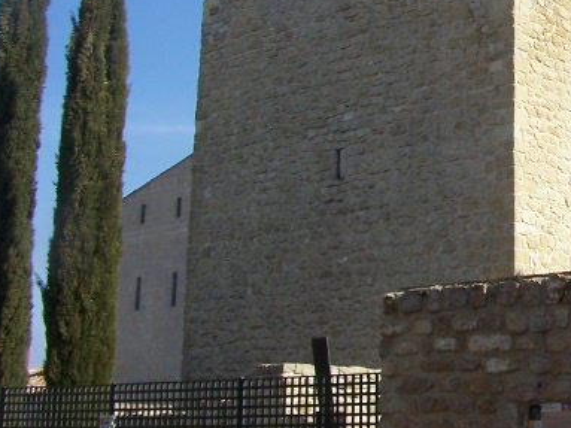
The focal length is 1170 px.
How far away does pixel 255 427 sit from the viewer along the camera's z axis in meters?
10.5

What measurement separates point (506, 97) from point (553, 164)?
1175mm

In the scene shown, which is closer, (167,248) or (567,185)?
(567,185)

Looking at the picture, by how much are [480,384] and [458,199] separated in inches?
269

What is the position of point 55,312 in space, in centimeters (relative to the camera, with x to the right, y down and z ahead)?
(-316, 137, 1665)

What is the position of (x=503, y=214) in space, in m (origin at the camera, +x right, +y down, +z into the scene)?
(2.84, 0.00, 15.07)

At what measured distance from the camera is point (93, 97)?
702 inches

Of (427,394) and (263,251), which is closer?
(427,394)

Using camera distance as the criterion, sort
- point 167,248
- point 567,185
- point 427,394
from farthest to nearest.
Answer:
point 167,248, point 567,185, point 427,394

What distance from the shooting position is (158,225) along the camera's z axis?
25.9 metres

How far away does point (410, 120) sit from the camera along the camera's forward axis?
16605 mm

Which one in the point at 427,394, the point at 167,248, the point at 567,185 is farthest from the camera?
the point at 167,248

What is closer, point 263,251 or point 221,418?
point 221,418

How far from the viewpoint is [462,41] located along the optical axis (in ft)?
52.8

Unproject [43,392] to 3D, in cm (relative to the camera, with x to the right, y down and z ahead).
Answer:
(-248, 185, 1242)

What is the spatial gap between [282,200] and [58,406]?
22.5 feet

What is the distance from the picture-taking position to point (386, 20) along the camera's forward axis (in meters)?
17.3

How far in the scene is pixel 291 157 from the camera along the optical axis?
18.3m

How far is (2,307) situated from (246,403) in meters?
7.52

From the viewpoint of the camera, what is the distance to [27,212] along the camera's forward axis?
17.9 meters

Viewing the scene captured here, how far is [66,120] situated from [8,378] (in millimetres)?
3836

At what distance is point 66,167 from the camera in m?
17.5

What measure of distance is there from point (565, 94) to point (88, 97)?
7.04 meters
